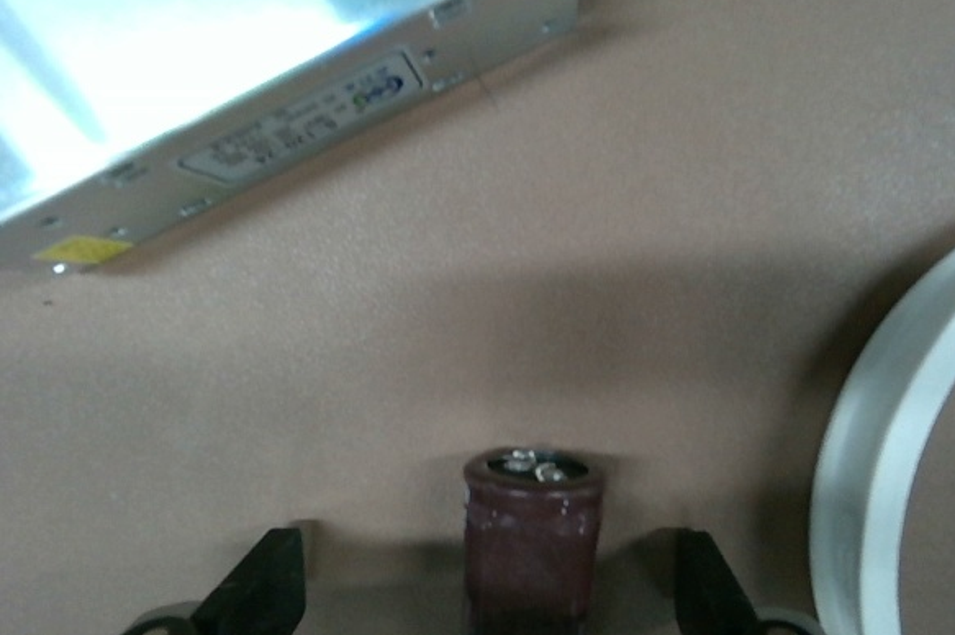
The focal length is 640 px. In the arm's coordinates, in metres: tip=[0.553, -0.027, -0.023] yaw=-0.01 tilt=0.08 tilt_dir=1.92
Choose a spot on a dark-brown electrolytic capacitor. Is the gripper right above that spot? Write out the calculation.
Dark-brown electrolytic capacitor: pixel (531, 557)
Where the gripper would land: (489, 566)
Error right in the image ≈ 0.013 m
Error up in the image ≈ 0.018 m
Image right, in the arm's axes = (cos(yaw), sin(yaw)) = (cos(-0.01), sin(-0.01)) = (1.000, -0.010)
Image up, in the arm's axes = (-sin(yaw), cos(yaw)) = (0.010, 1.000)
Move = error right × image right + error up × image up = 0.013 × (1.000, -0.010) + 0.018 × (0.010, 1.000) = (0.013, 0.018) m
Target = tip + move = (0.553, -0.027) + (0.013, 0.018) = (0.566, -0.009) m
Length of the move = √(0.013² + 0.018²) = 0.022 m
Lined up (within 0.02 m)? 0.022 ≥ 0.02, so no
